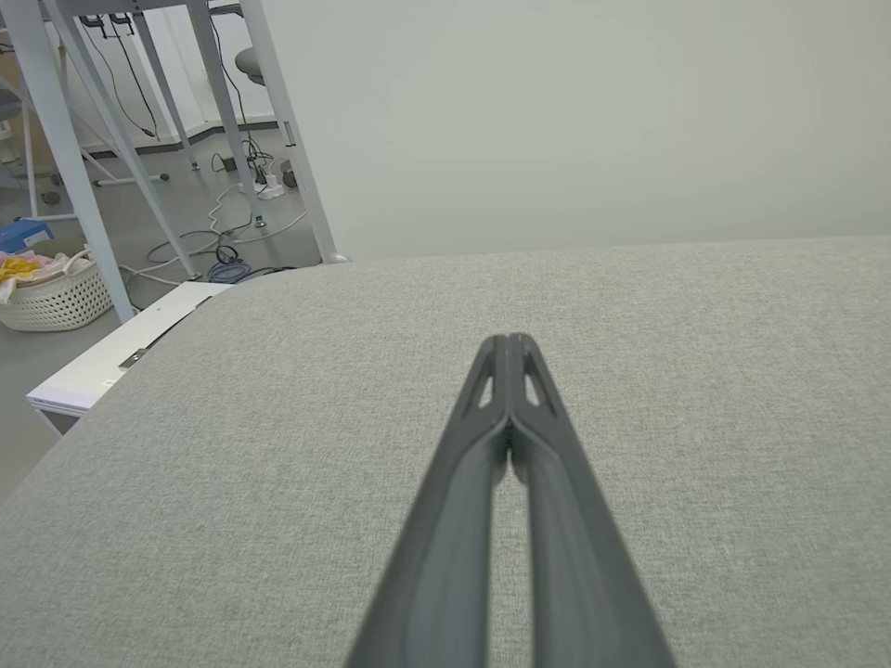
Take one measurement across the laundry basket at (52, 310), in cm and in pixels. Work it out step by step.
Physical size ~ 12.6 cm
Edges: (40, 283), (61, 330)
Size in the image = sqrt((61 - 40)**2 + (330 - 283)**2) = 51 px
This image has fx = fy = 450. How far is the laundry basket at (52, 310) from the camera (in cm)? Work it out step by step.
Distance = focal length * physical size / size in the image = 450 * 12.6 / 51 = 111.2 cm
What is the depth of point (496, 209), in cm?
68.0
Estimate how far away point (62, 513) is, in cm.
25.7
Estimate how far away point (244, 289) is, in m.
0.47
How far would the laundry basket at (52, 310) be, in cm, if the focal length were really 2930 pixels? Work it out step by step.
Distance = focal length * physical size / size in the image = 2930 * 12.6 / 51 = 723.9 cm
